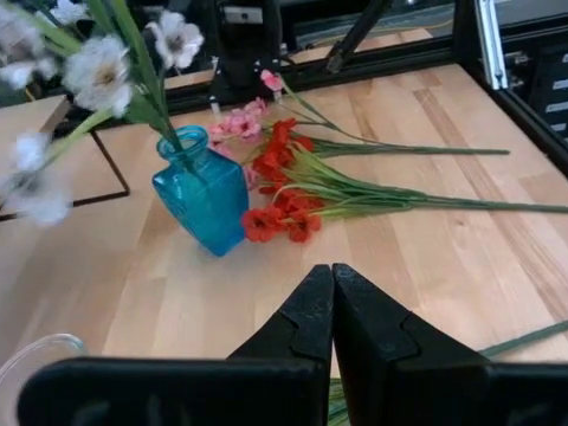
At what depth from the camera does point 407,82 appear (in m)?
0.616

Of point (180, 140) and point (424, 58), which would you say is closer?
point (180, 140)

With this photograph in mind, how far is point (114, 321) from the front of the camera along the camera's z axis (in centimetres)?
36.8

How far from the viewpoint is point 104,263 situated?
16.96 inches

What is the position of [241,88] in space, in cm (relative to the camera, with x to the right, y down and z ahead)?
(-7.0, -20.9, 64.2)

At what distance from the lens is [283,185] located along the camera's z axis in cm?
42.5

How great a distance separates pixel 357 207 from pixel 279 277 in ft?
0.381

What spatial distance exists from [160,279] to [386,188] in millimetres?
260

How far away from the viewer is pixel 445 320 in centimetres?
30.7

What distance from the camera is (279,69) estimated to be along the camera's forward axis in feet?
2.196

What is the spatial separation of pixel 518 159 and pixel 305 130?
0.903 feet

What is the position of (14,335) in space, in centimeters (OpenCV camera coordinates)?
(-26.7, 12.2, 37.6)

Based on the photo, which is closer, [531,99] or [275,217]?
[275,217]

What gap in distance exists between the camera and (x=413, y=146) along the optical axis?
48.9cm

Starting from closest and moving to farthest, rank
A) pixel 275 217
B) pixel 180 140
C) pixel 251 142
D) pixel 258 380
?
pixel 258 380 < pixel 180 140 < pixel 275 217 < pixel 251 142

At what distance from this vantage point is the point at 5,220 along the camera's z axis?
1.740ft

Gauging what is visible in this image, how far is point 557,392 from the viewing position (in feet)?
0.113

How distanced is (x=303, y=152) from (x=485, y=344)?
0.915 feet

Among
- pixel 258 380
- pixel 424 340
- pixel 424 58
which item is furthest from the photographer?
pixel 424 58

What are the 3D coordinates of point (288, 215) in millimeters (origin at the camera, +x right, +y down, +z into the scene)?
(4, 3, 399)

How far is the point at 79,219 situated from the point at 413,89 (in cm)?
51.9

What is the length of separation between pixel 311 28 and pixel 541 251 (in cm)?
73.8

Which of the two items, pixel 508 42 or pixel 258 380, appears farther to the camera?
pixel 508 42
